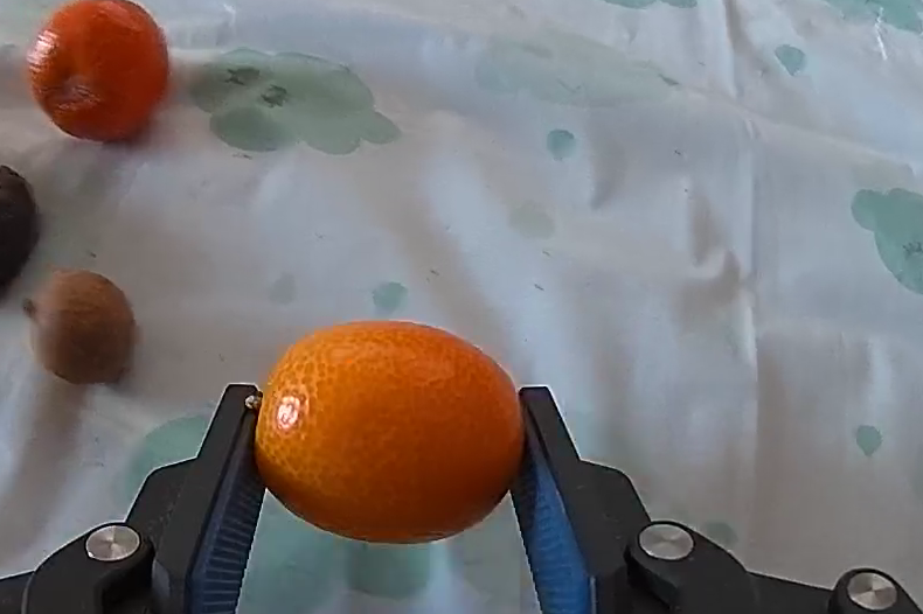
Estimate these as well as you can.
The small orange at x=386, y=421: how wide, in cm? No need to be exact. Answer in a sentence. The width across the small orange at x=386, y=421 works out to 4 centimetres.
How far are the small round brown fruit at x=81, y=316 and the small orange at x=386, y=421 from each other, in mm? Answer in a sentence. The direct distance between the small round brown fruit at x=81, y=316 and the small orange at x=386, y=421 works out to 81 millimetres.
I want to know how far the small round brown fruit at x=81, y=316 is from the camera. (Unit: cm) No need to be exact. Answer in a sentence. The camera is separated from the small round brown fruit at x=81, y=316 by 14 centimetres.
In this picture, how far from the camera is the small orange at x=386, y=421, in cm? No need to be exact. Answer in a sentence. The small orange at x=386, y=421 appears at a camera distance of 10 centimetres.
